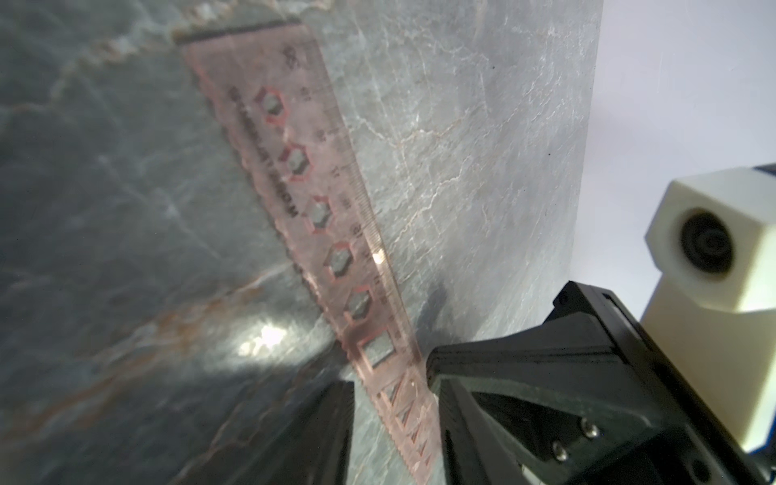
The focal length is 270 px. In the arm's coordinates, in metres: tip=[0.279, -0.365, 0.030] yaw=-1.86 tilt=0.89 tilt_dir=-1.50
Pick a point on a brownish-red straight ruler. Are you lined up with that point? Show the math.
Brownish-red straight ruler: at (265, 83)
Where the gripper would land if lowered vertically: (362, 375)
Offset right in the image ≈ -0.031 m
Offset up in the image ≈ 0.089 m
Image right, in the arm's axes = (cos(yaw), sin(yaw)) = (cos(-1.86), sin(-1.86)) = (-0.285, -0.958)
Image up, in the arm's axes = (-sin(yaw), cos(yaw)) = (0.958, -0.285)
Move = offset right × image right + offset up × image up = -0.031 × (-0.285, -0.958) + 0.089 × (0.958, -0.285) = (0.094, 0.004) m
Goal = tip + move = (0.279, -0.365) + (0.094, 0.004) = (0.373, -0.361) m
Distance to move = √(0.094² + 0.004²) = 0.094 m
Lined up (within 0.02 m)? 0.094 ≥ 0.02, so no
